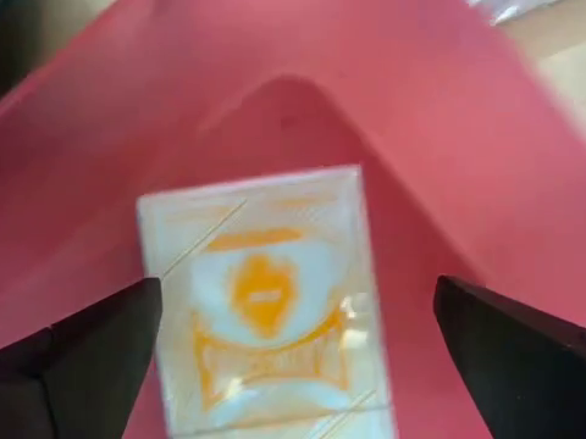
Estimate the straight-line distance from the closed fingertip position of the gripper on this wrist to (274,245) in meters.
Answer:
0.015

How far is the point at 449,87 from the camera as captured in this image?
0.453 ft

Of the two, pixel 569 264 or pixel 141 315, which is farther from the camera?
pixel 569 264

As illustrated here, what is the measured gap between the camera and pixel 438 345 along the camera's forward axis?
0.139 meters

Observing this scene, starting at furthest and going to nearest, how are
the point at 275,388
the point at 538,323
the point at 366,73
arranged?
the point at 366,73 → the point at 275,388 → the point at 538,323

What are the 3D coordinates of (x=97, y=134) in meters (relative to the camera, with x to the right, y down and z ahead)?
(-0.066, -0.029, 0.129)

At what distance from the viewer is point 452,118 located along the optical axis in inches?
5.45

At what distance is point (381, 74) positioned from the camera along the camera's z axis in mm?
136

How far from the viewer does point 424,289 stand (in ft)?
0.453

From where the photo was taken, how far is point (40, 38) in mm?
129

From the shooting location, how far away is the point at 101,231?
13.0 centimetres

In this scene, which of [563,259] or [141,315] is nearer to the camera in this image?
[141,315]

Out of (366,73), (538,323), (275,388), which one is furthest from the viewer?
(366,73)

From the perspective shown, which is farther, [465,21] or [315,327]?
[465,21]

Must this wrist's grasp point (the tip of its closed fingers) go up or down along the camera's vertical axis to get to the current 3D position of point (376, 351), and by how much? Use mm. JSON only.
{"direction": "down", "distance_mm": 18}

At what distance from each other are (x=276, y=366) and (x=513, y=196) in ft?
0.322

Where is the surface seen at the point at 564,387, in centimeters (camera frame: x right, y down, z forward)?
(4.5, 2.8, 6.9)

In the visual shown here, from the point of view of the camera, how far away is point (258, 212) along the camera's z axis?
11.2cm

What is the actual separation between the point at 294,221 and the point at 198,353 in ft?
0.154

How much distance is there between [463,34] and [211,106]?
0.291 ft

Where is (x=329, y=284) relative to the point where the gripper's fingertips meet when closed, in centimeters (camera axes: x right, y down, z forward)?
(0.8, -0.1, 0.5)

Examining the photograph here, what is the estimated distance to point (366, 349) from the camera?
115mm

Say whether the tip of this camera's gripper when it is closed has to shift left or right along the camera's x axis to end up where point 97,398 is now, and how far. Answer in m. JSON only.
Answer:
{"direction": "left", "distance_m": 0.039}

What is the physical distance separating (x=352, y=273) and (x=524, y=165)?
0.247ft

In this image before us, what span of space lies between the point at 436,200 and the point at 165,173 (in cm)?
9.3

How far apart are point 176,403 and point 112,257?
2.07 inches

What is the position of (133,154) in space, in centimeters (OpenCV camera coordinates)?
(-5.4, -2.2, 13.0)
